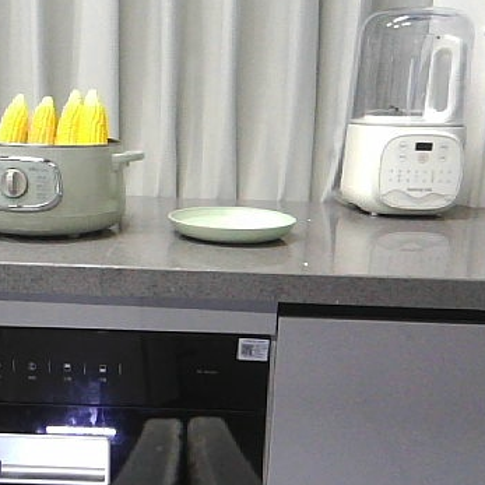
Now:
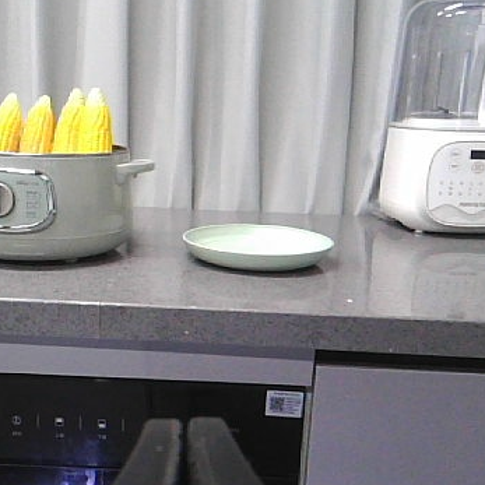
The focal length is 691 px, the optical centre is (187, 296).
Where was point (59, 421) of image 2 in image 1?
[67, 366]
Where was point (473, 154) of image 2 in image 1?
[418, 146]
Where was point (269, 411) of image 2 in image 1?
[240, 356]
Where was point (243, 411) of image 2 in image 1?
[219, 355]
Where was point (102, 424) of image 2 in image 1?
[103, 368]
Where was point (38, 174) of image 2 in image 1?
[46, 161]
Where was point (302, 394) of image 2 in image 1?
[268, 342]
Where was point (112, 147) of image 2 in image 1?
[107, 140]
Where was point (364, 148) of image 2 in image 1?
[328, 142]
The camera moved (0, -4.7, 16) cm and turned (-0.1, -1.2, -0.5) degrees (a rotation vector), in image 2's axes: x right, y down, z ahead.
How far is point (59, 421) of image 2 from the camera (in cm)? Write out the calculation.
Same point in image 1: (67, 366)
Lens distortion: small
Corrected for the turn = (67, 366) rotated by (0.1, 1.2, 0.5) degrees = (81, 364)
Disparity in y = 364 − 421 = -57 px
Pixels from centre = 364 − 296 = 68 px
Depth = (focal length × move down − pixels from centre × move ahead) / disparity = (691 × (-4.7) − 68 × 16) / (-57) = (-3247.7 − 1088) / (-57) = -4335.7 / (-57) = 76.1 cm
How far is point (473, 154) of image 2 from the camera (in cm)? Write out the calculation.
Same point in image 1: (418, 146)
Lens distortion: small
Corrected for the turn = (418, 146) rotated by (0.1, 1.2, 0.5) degrees = (436, 146)
Disparity in x = 436 − 473 = -37 px
Pixels from centre = 436 − 187 = 249 px
Depth = (focal length × move right − pixels from centre × move ahead) / disparity = (691 × 0 − 249 × 16) / (-37) = (0 − 3984) / (-37) = -3984 / (-37) = 107.7 cm
